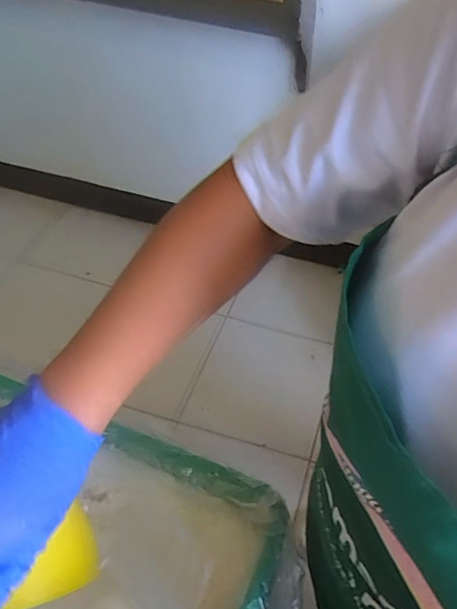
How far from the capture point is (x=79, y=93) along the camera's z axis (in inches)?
58.40

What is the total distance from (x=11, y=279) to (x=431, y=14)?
1768 mm

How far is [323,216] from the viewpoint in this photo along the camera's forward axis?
0.29 metres

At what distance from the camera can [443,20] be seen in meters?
0.19

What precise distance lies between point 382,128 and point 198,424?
45.56 inches

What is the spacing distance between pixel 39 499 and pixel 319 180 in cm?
23.0

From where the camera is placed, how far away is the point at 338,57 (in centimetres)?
118.1

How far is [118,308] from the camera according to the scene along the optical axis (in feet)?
0.96

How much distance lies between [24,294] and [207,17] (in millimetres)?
1200

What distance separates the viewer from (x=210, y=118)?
58.09 inches

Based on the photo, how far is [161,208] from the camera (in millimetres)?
1692

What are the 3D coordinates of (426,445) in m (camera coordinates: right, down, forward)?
(0.089, 0.063, 0.186)

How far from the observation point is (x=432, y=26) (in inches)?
7.76

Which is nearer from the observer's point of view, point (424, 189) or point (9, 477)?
point (424, 189)

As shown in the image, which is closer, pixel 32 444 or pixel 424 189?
pixel 424 189

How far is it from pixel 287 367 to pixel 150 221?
2.609ft

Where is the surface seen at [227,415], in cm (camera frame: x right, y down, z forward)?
(1.0, 32.3, 131.6)

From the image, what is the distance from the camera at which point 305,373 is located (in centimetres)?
137.5

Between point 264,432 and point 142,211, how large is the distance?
94.5 cm

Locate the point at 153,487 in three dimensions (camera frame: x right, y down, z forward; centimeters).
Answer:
(-8.5, 22.4, 56.6)
